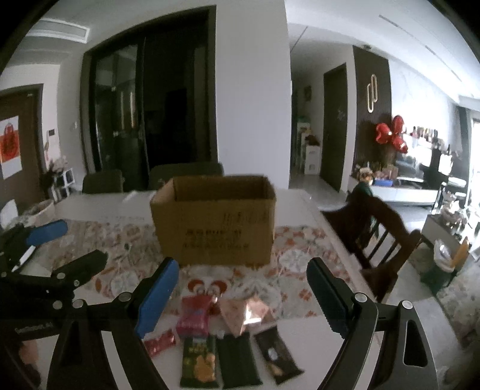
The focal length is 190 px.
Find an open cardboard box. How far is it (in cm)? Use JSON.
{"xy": [214, 223], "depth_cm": 32.0}
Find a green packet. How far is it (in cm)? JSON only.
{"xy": [199, 363], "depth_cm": 17.3}
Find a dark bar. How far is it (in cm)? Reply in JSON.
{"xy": [277, 355], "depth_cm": 18.6}
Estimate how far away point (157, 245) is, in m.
0.430
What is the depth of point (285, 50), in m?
1.054
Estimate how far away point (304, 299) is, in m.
0.285
